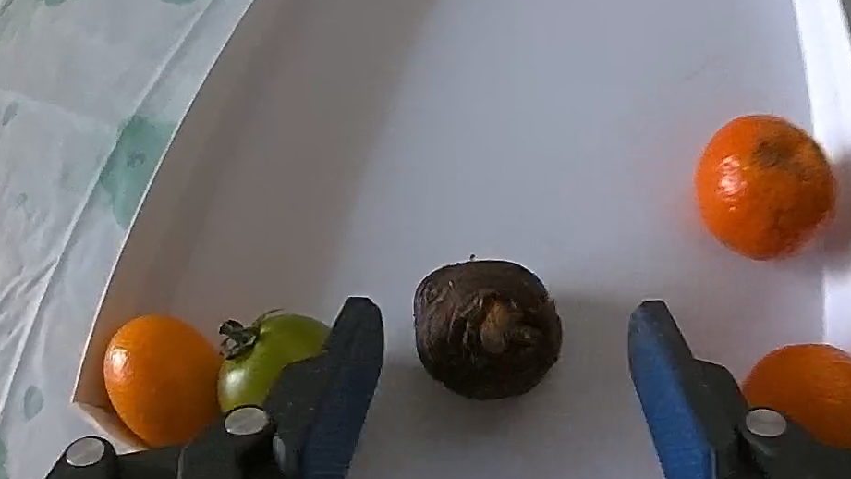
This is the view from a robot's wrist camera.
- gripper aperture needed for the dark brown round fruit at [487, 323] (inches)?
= 1.4
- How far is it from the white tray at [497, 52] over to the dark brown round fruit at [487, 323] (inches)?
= 4.2
